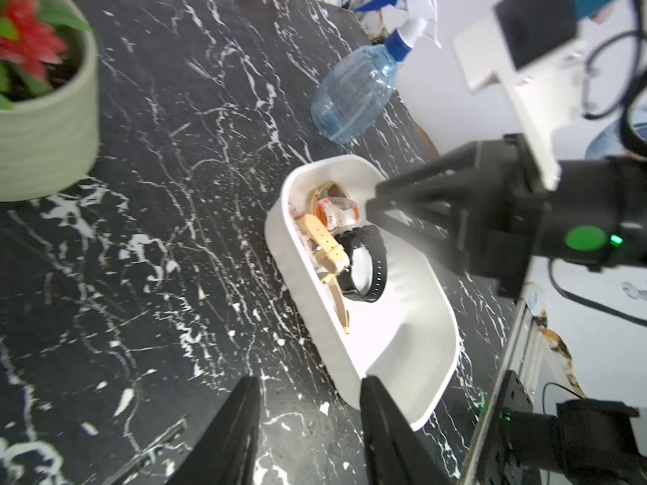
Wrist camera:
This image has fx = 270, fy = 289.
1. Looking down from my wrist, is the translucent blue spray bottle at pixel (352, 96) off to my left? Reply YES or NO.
NO
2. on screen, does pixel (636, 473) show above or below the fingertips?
below
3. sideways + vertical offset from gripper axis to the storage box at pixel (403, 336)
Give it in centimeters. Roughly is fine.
right by 11; down by 17
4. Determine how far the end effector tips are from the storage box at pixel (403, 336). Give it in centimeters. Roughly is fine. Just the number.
28
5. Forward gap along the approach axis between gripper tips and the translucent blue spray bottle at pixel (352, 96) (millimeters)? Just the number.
315
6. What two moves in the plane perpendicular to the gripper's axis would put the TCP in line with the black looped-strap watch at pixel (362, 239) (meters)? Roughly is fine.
right by 0.05; down by 0.05
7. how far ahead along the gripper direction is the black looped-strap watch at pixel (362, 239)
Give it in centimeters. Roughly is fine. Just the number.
21
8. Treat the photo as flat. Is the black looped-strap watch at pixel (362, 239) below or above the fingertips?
above
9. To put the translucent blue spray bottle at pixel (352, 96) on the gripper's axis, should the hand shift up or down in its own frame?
up
